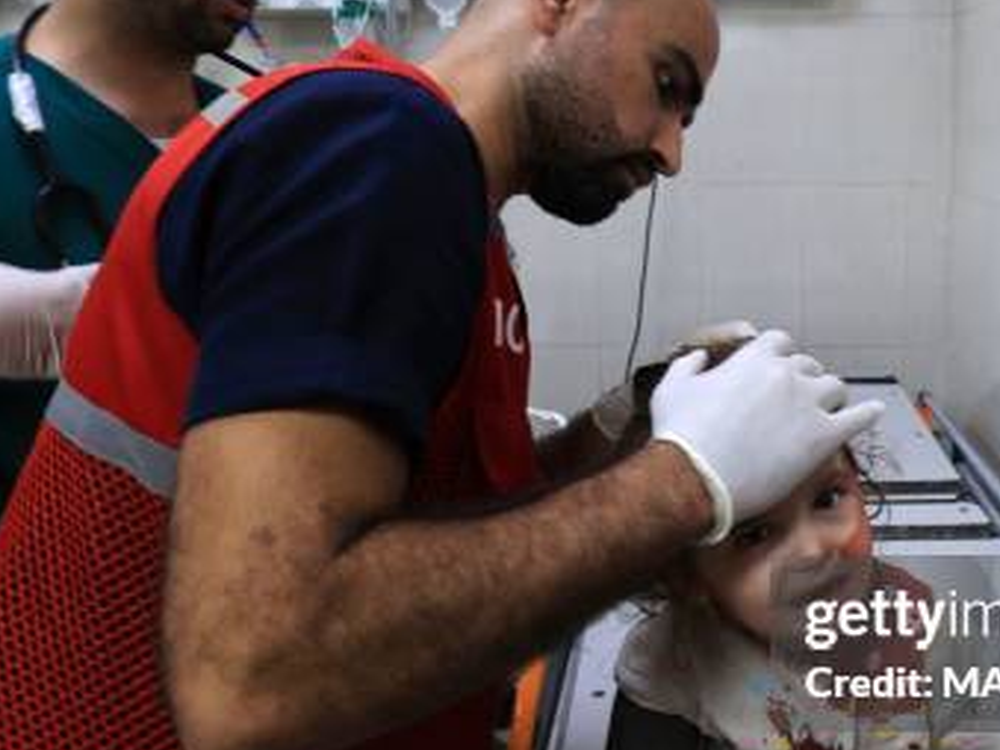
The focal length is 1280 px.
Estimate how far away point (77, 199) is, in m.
1.288
